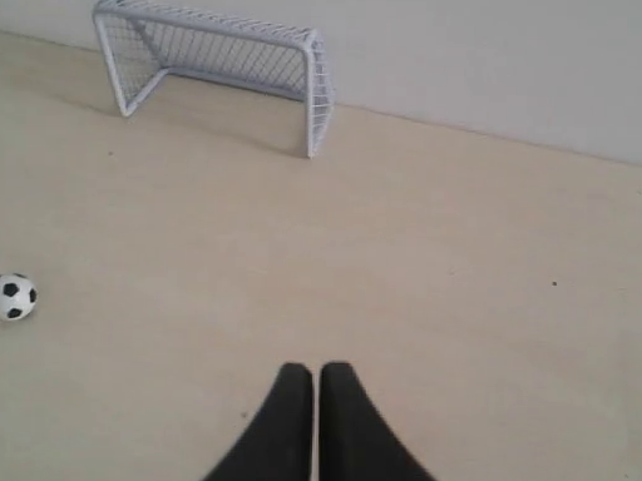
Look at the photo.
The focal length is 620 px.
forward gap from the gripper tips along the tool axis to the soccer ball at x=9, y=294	0.304 m
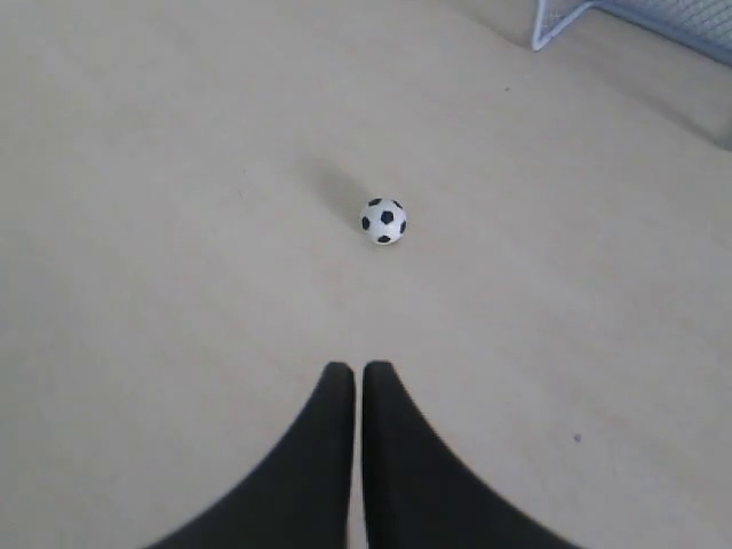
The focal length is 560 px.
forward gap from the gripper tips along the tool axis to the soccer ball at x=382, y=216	0.296 m
